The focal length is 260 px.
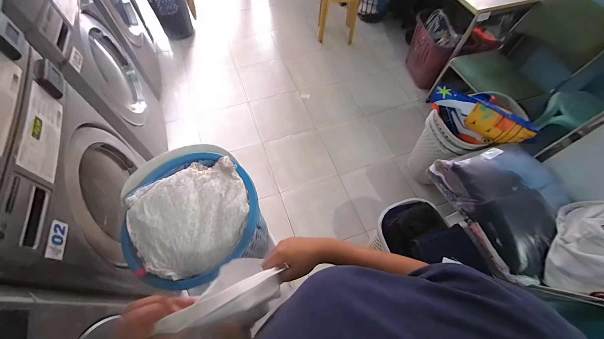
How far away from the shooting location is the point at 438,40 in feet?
5.218

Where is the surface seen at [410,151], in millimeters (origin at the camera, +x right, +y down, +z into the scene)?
(669, -108, 1594)

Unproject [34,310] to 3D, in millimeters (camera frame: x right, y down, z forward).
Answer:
(-532, 281, 515)

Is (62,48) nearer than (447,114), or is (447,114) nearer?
(62,48)

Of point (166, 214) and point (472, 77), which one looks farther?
point (472, 77)

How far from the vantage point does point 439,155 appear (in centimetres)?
130.8

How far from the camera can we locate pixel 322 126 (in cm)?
186.9

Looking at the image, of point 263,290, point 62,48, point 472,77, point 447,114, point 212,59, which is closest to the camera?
point 263,290

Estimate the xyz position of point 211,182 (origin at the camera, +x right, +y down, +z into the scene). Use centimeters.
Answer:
(-25.3, 3.6, 72.5)

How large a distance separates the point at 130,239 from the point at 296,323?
568mm

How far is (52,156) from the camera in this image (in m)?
0.686

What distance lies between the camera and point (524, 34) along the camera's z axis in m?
1.527

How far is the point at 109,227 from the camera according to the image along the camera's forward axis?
1043mm

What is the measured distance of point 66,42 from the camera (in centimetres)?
91.7

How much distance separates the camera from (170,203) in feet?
2.262

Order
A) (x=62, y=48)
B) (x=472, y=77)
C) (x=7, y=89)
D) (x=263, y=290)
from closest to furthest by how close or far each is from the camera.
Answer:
1. (x=263, y=290)
2. (x=7, y=89)
3. (x=62, y=48)
4. (x=472, y=77)

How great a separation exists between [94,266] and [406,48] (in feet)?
7.857

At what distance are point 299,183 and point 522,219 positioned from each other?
1042 millimetres

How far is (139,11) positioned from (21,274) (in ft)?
7.688

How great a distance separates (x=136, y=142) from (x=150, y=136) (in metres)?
0.259

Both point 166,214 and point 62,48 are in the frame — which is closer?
point 166,214

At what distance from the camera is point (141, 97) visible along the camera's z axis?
144.7 cm

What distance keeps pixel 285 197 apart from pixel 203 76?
1.257 meters
